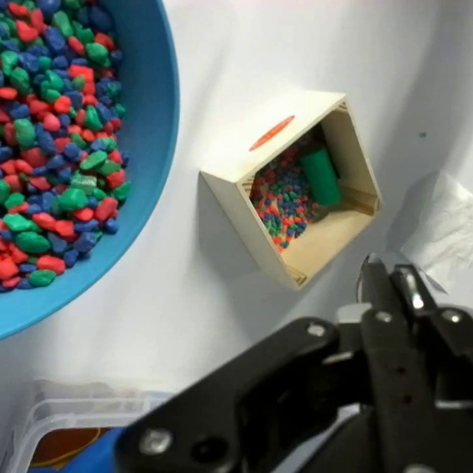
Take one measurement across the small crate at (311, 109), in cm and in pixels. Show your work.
True span: about 15.2 cm
Opposite edges: (259, 112), (343, 247)
Span in the image = sqrt((343 - 259)^2 + (247 - 112)^2) = 159 px
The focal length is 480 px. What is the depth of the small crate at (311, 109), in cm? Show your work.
Distance from the camera = focal length * true span / span in the image = 480 * 15.2 / 159 = 45.9 cm
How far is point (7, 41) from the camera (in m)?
0.17
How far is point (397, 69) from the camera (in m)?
0.53
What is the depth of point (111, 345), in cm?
41.6
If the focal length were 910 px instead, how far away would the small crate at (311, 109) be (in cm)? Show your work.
Distance from the camera = focal length * true span / span in the image = 910 * 15.2 / 159 = 87.0 cm
